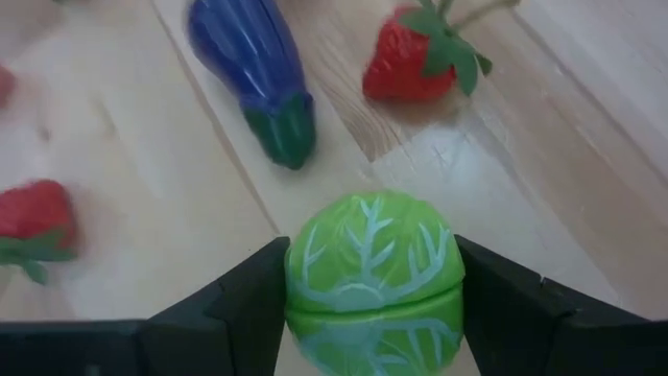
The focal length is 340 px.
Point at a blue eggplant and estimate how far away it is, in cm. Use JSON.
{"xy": [242, 42], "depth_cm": 11.6}
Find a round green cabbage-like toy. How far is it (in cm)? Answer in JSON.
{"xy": [374, 266], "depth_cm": 8.0}
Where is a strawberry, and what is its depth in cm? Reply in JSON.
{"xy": [38, 230], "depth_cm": 13.0}
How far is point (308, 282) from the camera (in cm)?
8.3
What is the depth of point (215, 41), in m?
0.119
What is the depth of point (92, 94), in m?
0.161
